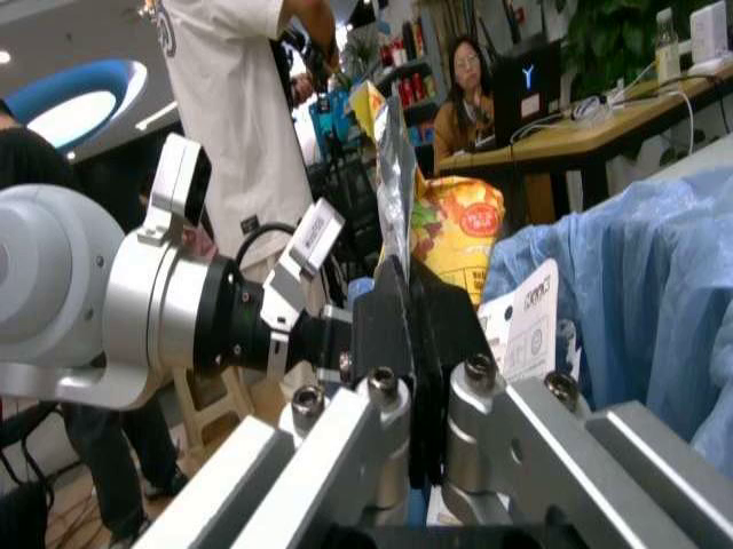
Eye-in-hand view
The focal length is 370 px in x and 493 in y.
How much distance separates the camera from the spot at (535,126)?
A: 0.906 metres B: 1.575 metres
B
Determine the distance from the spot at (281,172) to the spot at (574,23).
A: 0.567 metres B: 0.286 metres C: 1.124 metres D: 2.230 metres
D
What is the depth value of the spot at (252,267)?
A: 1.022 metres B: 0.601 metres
A
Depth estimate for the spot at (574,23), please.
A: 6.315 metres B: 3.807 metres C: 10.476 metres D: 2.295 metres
D
